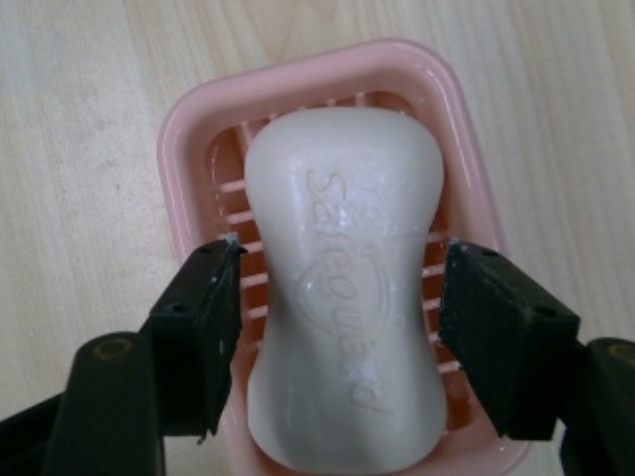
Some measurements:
What's the straight distance from the pink slatted soap dish seen at (177, 149) over to the spot at pixel (316, 167)? Answer: 41 millimeters
The pink slatted soap dish seen at (177, 149) vs the spot at pixel (118, 363), which is nearer the lens? Answer: The spot at pixel (118, 363)
Under 90 millimeters from the camera, the spot at pixel (310, 108)? Reply YES or NO. Answer: NO
